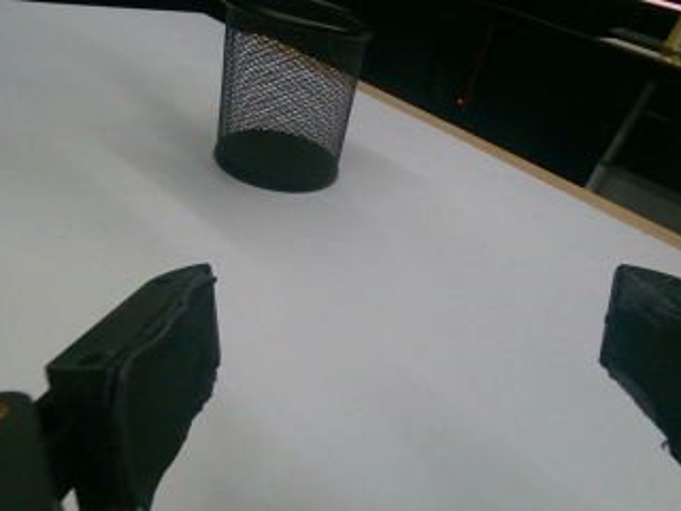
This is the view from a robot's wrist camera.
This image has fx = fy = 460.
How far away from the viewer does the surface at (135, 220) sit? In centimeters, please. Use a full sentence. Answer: The estimated depth of the surface at (135, 220) from the camera is 23.5 cm.
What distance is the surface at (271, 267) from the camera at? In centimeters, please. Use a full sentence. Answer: In this image, the depth of the surface at (271, 267) is roughly 22.7 cm.
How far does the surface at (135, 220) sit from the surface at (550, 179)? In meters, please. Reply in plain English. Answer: Straight-line distance, the surface at (550, 179) to the surface at (135, 220): 0.410 m.
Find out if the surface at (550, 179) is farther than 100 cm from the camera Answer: No.
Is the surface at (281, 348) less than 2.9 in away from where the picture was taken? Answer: No.
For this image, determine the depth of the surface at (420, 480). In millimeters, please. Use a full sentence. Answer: The surface at (420, 480) lies at roughly 152 mm from the camera.
